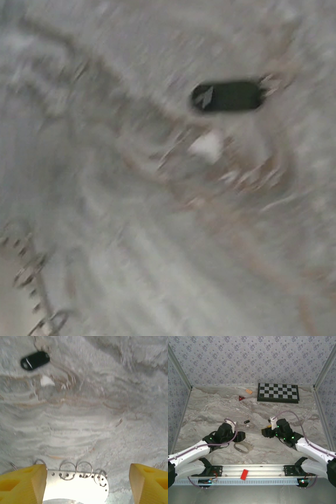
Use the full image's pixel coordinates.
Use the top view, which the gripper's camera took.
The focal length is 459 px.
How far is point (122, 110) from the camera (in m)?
0.31
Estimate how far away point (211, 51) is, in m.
0.31
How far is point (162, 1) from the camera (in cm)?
34.9
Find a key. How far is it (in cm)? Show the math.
Location: (227, 96)
Edge pixels: (190, 100), (267, 92)
Size in the image = √((267 − 190)² + (100 − 92)²) = 77 px
True size ≈ 4.9 cm
Distance from the camera = focal length × true size / size in the image = 459 × 4.9 / 77 = 29.2 cm
